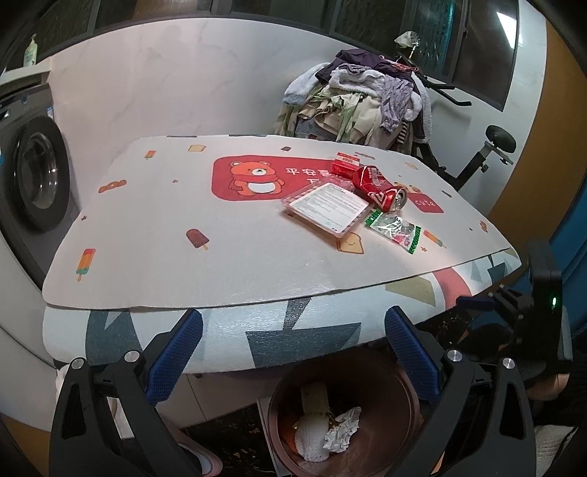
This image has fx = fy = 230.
From the camera's viewpoint, the farther of the spot at (325, 88) and the spot at (337, 168) is the spot at (325, 88).
From the camera's viewpoint, the farther of the spot at (440, 108) and the spot at (441, 365) is the spot at (440, 108).
From the camera's viewpoint, the farther of the spot at (233, 295) and the spot at (364, 125) is the spot at (364, 125).
Going straight from the spot at (440, 108) to the spot at (468, 240) covers 139.9 cm.
The distance from the camera to the spot at (468, 240) is 38.2 cm.
